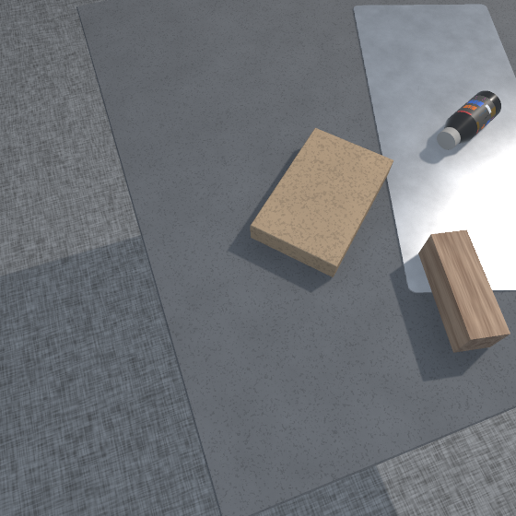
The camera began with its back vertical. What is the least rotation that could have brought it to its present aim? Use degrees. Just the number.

62

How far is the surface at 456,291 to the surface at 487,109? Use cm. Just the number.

31.4

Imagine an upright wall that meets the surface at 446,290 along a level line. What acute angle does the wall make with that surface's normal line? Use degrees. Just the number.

89

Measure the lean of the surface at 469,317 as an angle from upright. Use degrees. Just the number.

90

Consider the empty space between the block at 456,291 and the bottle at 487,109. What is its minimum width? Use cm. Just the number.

15.9

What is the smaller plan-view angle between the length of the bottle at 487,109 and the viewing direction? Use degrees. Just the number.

45

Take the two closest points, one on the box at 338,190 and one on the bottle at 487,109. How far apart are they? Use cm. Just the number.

9.2

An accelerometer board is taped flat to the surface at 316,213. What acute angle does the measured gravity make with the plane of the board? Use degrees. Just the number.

90

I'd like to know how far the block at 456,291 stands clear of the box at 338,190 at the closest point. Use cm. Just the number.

8.4

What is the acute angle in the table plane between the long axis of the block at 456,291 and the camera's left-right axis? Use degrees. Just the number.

81

